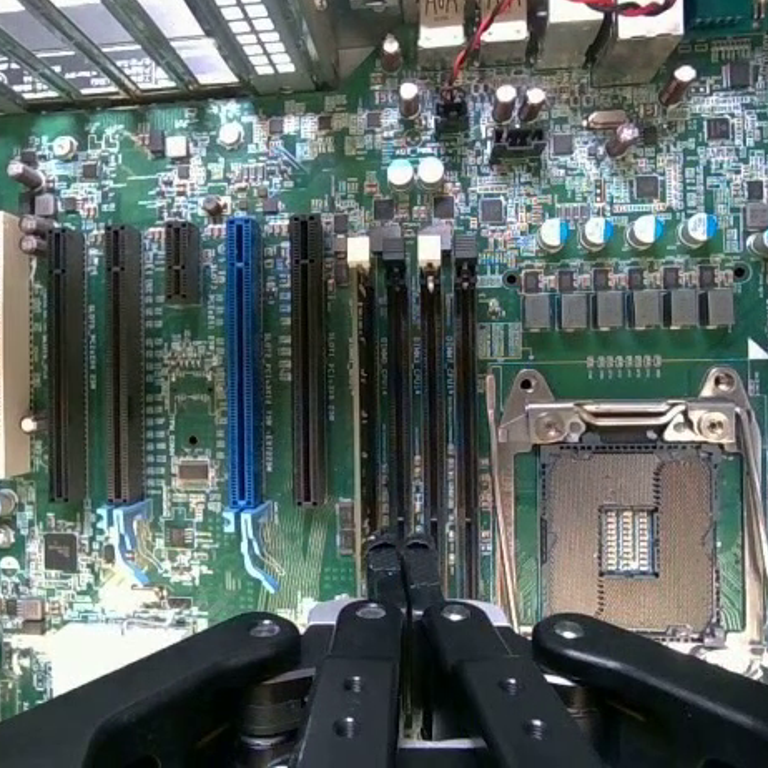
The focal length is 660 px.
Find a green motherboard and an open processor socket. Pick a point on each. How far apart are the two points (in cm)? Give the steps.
Green motherboard: at (233, 170), depth ~ 21.4 cm
Open processor socket: at (630, 527), depth ~ 19.4 cm
Gap across the image ~ 16.6 cm
Depth gap = 21.4 - 19.4 = 2.0 cm
Straight-line distance = sqrt(gap across the image**2 + depth gap**2) = sqrt(16.6**2 + 2.0**2) = 16.7 cm
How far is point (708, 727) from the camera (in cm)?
8.1
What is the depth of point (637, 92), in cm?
19.7
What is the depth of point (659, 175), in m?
0.196
